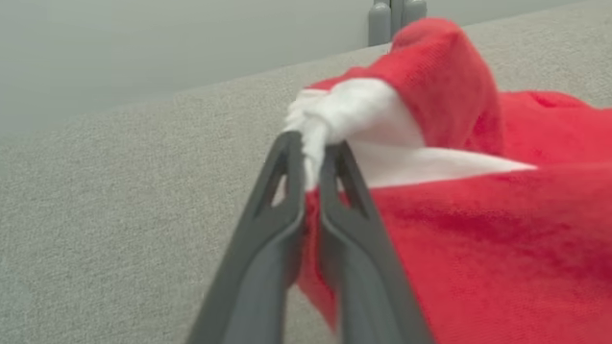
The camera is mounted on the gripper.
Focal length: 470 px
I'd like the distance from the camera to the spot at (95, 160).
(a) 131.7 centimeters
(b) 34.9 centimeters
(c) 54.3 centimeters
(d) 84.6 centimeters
b
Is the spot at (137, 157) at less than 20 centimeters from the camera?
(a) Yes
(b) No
b
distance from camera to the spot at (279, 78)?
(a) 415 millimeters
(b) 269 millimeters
a
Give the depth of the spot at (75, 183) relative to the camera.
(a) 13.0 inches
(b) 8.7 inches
a
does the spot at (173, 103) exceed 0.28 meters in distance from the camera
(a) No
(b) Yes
b
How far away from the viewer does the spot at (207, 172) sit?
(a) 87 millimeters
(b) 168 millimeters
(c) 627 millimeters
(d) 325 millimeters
d
